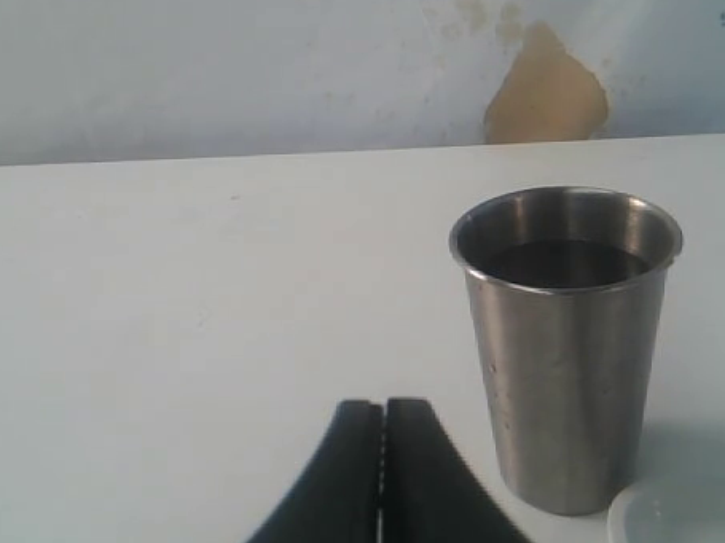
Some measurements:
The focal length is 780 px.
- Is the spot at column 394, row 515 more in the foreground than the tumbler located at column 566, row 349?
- yes
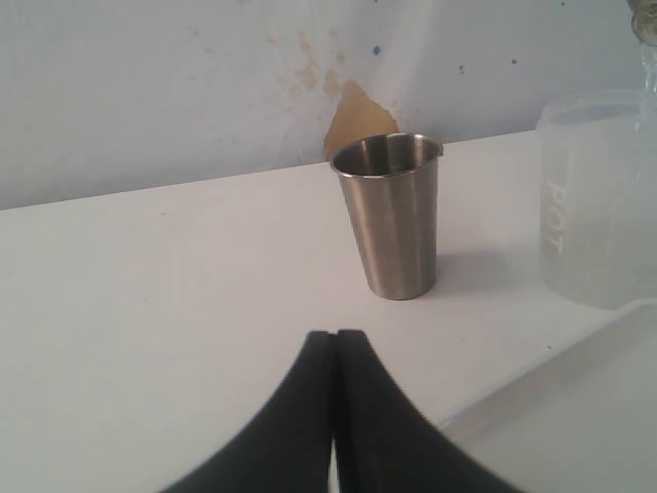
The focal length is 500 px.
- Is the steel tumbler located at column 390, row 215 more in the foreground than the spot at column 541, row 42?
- yes
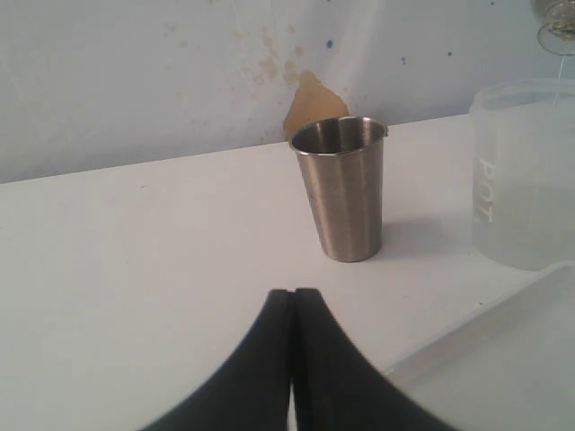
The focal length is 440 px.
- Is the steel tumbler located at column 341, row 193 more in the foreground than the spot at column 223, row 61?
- yes
